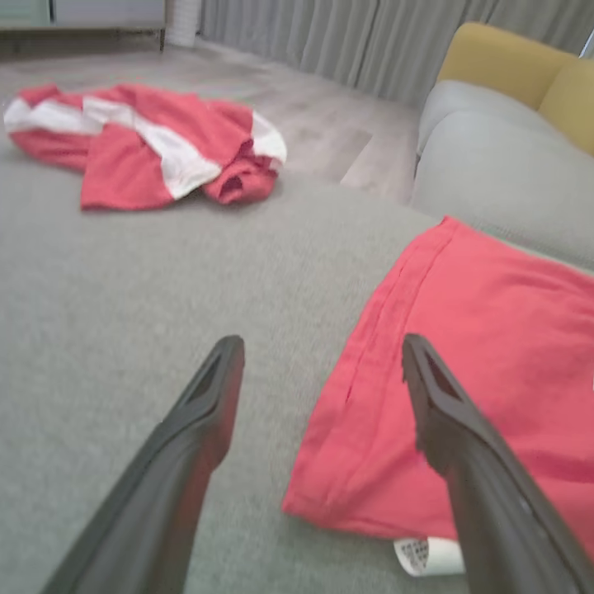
Compare the garment located at [157, 143] with the white ribbed cylinder: which one is closer to the camera?
Answer: garment
What's the physical length of the garment located at [157, 143]? (Unit: meters) Round it.
Answer: 0.2
